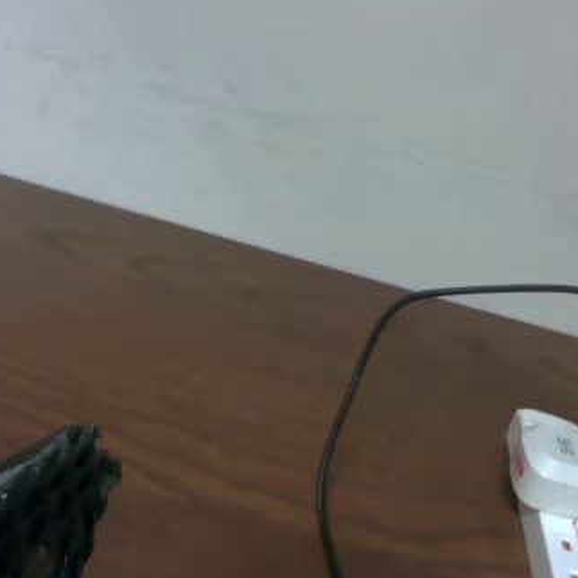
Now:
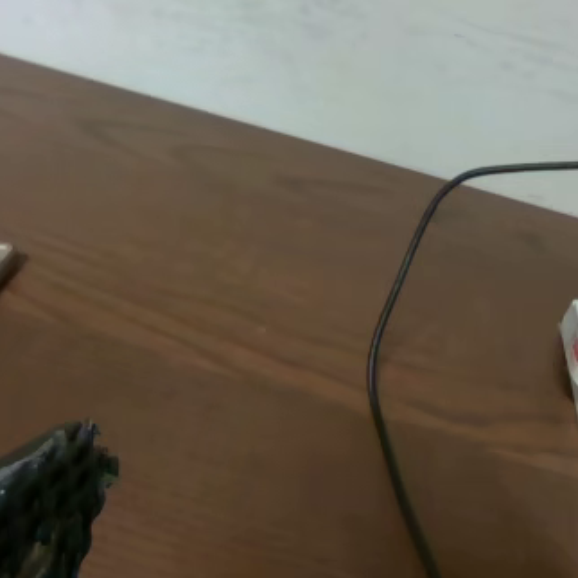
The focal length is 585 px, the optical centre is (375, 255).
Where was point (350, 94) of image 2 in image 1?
[306, 206]
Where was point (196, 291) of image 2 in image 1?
[148, 410]
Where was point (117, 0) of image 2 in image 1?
[84, 118]
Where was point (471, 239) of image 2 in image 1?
[420, 348]
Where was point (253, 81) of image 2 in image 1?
[213, 194]
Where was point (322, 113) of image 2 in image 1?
[278, 224]
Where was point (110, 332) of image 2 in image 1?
hidden
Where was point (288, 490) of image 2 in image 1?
out of view
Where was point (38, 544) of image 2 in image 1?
on the gripper
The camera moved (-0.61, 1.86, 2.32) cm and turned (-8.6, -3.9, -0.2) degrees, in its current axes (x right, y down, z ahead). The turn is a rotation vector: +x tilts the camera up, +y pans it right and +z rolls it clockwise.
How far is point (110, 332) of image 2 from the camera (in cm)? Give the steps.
Same point in image 1: hidden, so can't triangulate
Estimated depth ~ 32.4 cm
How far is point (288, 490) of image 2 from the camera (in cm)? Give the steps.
Same point in image 1: out of view, so can't triangulate
Estimated depth ~ 26.5 cm
